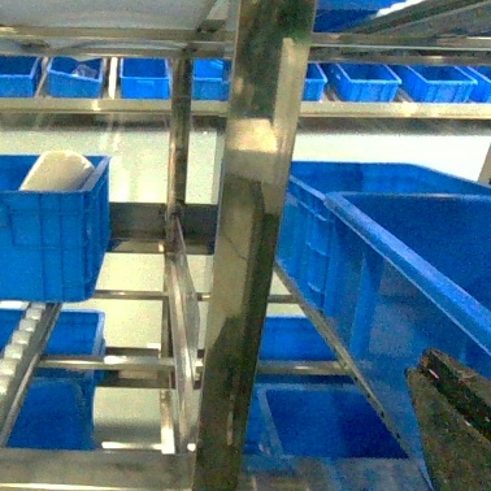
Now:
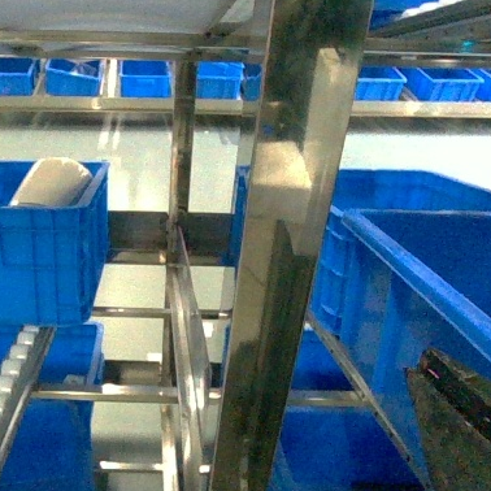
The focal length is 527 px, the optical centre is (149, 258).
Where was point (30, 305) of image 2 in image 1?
[38, 283]
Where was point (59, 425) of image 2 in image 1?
[62, 406]
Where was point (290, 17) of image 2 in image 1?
[256, 11]
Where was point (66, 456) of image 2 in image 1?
[70, 432]
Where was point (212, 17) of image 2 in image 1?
[200, 14]
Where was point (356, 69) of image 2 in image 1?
[306, 52]
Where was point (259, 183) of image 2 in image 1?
[234, 145]
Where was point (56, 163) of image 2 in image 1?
[60, 155]
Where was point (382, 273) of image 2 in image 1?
[359, 247]
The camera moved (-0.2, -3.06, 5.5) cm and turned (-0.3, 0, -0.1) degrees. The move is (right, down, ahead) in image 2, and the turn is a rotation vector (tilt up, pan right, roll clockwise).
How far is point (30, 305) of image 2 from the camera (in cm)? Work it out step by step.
In image 1: (38, 283)
Lens distortion: small
Corrected for the turn = (38, 283) rotated by (0.3, 0, 0.1) degrees = (38, 280)
Disparity in y = 280 − 305 = -25 px
Pixels from centre = 280 − 258 = 22 px
Depth = (focal length × move down − pixels from centre × move ahead) ÷ disparity = (527 × (-3.06) − 22 × 5.5) ÷ (-25) = (-1612.62 − 121) ÷ (-25) = -1733.62 ÷ (-25) = 69.3 cm
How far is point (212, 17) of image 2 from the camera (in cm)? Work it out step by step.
In image 1: (200, 14)
Lens distortion: small
Corrected for the turn = (200, 14) rotated by (0.3, 0, 0.1) degrees = (201, 11)
Disparity in x = 201 − 212 = -11 px
Pixels from centre = 201 − 149 = 52 px
Depth = (focal length × move right − pixels from centre × move ahead) ÷ disparity = (527 × (-0.2) − 52 × 5.5) ÷ (-11) = (-105.4 − 286) ÷ (-11) = -391.4 ÷ (-11) = 35.6 cm
